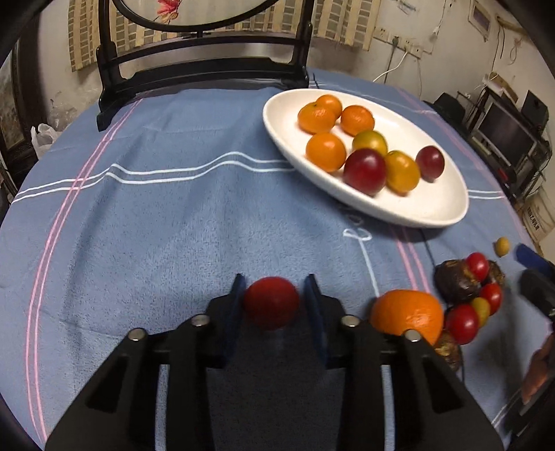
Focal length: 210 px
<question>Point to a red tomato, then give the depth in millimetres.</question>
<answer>(x=271, y=303), 99 mm</answer>
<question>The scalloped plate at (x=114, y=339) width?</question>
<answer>not in this picture</answer>
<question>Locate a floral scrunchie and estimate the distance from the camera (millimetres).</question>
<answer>not in frame</answer>
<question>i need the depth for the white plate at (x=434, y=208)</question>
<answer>178 mm</answer>
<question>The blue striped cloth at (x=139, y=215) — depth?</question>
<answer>142 mm</answer>
